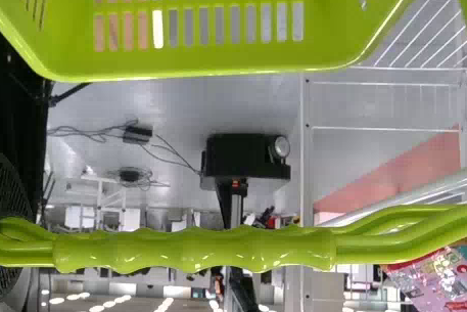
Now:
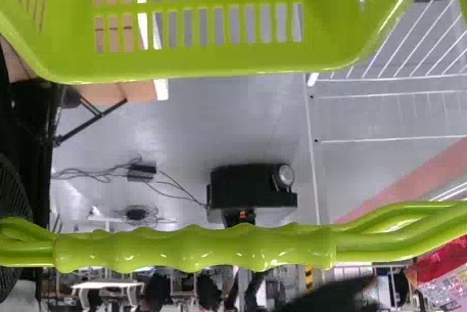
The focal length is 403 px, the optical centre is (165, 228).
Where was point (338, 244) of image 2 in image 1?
moved
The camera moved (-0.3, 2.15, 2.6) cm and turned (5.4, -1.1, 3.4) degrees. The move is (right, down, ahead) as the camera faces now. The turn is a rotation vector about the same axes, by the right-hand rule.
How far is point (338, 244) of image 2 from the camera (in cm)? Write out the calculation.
In image 1: it moved, so can't triangulate
Depth by eye ≈ 14.2 cm
